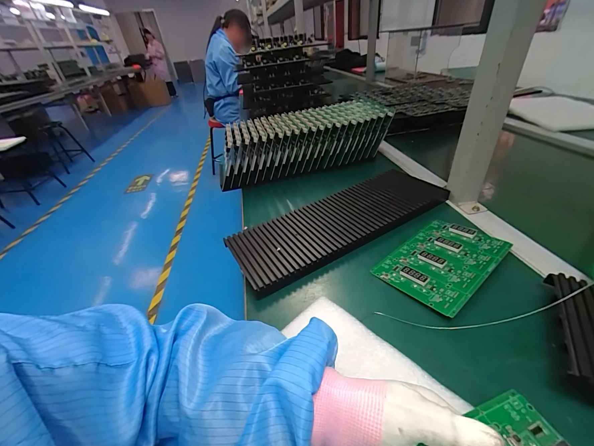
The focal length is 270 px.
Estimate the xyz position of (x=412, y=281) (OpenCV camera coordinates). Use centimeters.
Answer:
(15.8, 7.9, 36.1)

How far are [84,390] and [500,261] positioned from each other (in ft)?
1.561

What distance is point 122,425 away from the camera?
197 mm

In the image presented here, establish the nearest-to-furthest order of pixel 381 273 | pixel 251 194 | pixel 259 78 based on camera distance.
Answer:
pixel 381 273 < pixel 251 194 < pixel 259 78

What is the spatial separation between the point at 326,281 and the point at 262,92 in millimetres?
1086

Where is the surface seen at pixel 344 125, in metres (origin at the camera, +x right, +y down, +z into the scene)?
(0.111, -0.227, 0.619)

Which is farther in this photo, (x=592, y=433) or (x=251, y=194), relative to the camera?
(x=251, y=194)

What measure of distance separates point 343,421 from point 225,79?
217.9cm

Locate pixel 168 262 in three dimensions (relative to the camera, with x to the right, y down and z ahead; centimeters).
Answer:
(-75.3, 23.1, 156.0)

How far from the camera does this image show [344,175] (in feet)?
2.250

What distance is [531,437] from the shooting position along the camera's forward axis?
19.0 cm

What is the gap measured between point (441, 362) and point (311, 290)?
0.571 feet

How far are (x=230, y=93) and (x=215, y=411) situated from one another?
6.931ft

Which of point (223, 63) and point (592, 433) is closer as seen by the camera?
point (592, 433)

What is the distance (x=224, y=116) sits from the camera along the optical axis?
2.028 metres

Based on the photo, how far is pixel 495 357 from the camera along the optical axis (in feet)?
0.907

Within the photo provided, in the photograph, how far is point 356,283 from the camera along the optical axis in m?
0.382

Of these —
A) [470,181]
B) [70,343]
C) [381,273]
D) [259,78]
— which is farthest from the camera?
[259,78]

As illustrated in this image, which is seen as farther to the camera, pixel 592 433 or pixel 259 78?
pixel 259 78

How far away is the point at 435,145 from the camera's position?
0.881m

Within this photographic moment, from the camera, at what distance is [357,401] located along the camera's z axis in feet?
0.617

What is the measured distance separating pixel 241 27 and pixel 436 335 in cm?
208.1

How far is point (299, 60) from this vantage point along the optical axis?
1.104 meters
